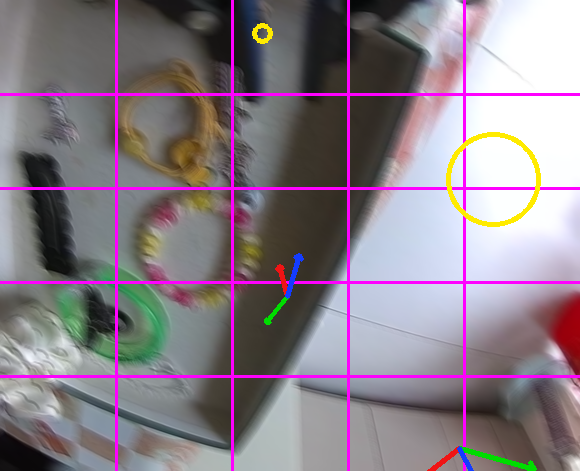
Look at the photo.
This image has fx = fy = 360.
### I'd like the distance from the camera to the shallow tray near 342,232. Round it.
17 cm

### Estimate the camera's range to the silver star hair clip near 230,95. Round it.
15 cm

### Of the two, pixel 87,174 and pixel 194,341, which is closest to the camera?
pixel 87,174

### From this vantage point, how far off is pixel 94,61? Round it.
15 cm

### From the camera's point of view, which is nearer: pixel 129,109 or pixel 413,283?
pixel 129,109

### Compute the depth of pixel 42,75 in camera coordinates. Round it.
15 cm

